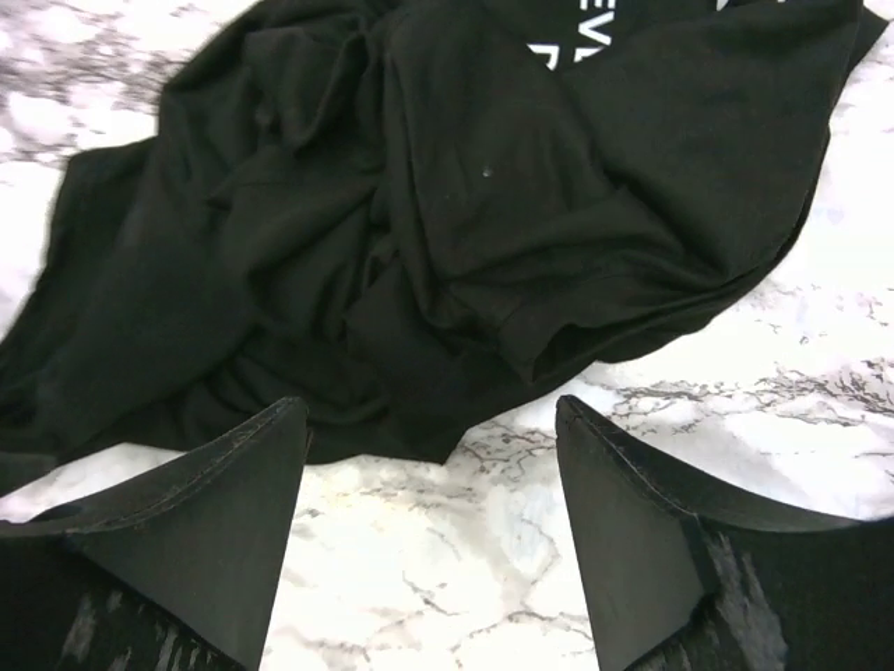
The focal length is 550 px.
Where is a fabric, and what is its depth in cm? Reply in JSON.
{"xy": [485, 255], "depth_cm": 18.4}
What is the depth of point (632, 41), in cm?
18.6
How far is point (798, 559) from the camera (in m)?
0.05
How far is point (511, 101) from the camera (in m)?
0.18
